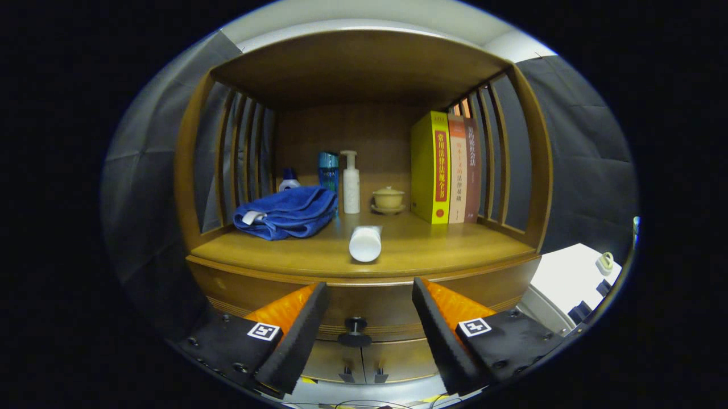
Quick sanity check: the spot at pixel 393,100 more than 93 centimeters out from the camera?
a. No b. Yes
a. No

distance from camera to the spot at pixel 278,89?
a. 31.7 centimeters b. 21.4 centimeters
a. 31.7 centimeters

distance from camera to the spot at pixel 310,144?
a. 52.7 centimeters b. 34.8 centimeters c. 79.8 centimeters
a. 52.7 centimeters

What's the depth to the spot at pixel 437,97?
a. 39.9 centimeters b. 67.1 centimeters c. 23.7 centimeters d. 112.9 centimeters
a. 39.9 centimeters

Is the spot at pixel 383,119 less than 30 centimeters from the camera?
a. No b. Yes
a. No

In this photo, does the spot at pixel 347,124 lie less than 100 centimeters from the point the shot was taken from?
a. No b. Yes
b. Yes

